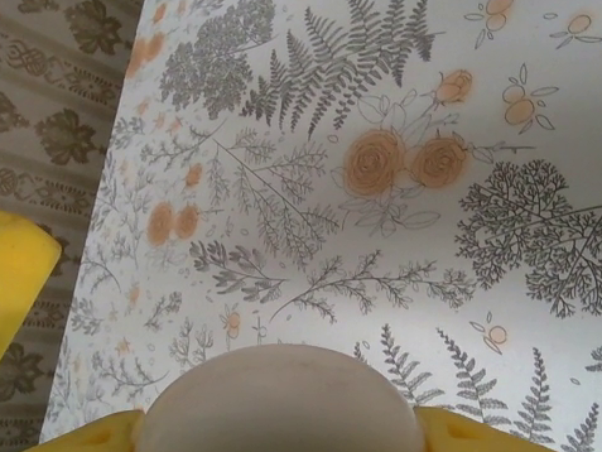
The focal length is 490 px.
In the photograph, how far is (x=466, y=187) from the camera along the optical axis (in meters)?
0.243

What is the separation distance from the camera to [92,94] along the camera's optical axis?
0.602 metres

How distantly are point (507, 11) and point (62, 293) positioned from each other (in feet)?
1.789

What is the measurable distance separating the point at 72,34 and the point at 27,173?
0.580 feet

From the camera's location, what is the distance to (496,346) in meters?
0.216

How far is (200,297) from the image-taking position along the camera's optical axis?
14.29 inches

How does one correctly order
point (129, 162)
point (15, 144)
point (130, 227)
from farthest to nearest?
1. point (15, 144)
2. point (129, 162)
3. point (130, 227)

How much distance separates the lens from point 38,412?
56.1 centimetres

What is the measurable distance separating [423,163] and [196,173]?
8.13 inches

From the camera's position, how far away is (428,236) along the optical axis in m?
0.250

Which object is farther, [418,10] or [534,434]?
[418,10]

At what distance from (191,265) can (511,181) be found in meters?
0.240

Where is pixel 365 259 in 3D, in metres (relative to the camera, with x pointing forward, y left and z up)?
(0.272, -0.035, -0.019)

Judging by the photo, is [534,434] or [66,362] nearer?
[534,434]

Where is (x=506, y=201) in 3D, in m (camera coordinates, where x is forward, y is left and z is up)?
(0.229, -0.093, 0.011)

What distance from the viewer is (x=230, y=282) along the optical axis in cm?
34.3

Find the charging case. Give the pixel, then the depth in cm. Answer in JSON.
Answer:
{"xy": [280, 421], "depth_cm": 6.5}

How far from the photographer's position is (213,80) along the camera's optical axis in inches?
16.45
